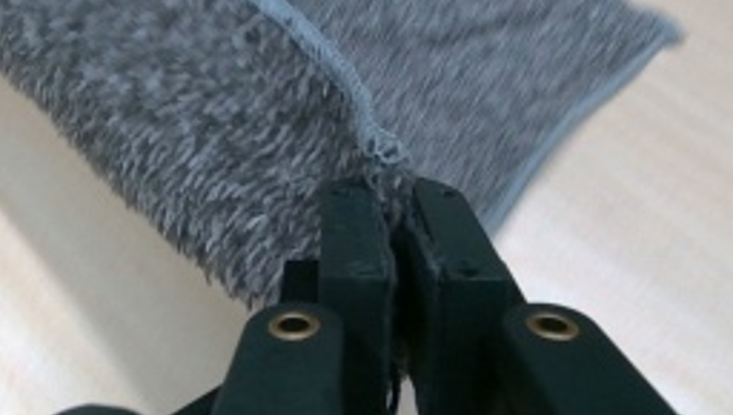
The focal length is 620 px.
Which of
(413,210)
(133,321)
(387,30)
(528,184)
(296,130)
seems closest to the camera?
(413,210)

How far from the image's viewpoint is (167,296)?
0.587 feet

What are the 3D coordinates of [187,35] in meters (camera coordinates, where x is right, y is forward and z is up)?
(-0.044, 0.148, 0.042)

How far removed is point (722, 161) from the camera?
0.721ft

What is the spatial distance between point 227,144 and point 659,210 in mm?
148

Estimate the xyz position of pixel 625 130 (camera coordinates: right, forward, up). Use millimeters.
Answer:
(91, 222, 27)

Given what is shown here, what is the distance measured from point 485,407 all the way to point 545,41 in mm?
188

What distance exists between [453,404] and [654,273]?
140 millimetres

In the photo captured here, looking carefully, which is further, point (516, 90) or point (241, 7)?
point (516, 90)

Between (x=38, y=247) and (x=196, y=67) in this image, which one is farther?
(x=38, y=247)

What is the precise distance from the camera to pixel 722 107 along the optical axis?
23.1 cm

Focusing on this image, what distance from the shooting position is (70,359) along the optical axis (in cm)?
16.8

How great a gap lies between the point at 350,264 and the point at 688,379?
5.71 inches

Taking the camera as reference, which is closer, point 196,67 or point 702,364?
point 196,67

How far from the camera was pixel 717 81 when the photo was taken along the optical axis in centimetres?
23.7

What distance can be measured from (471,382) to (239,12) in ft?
0.351

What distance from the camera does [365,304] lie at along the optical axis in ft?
0.256

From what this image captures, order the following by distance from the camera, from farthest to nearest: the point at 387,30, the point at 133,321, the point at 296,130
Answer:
the point at 387,30 → the point at 133,321 → the point at 296,130

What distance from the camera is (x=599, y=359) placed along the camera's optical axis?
0.216 feet

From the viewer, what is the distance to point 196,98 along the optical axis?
0.451 feet

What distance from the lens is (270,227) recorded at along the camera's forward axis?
0.389 ft

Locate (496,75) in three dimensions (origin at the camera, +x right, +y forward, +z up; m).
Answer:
(0.047, 0.227, 0.048)

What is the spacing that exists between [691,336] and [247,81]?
0.486ft
